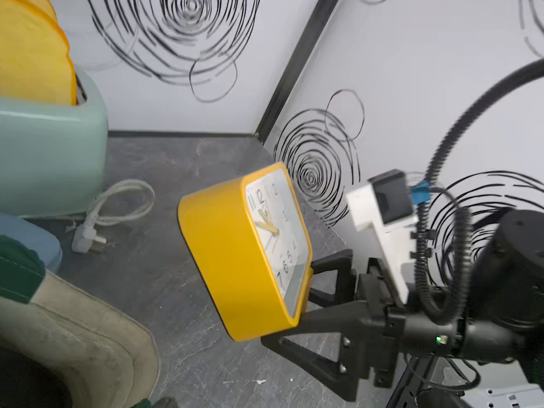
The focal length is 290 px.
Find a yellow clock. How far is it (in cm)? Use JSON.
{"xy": [239, 219], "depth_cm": 16.4}
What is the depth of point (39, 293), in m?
0.196
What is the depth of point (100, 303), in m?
0.205
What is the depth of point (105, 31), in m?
0.471
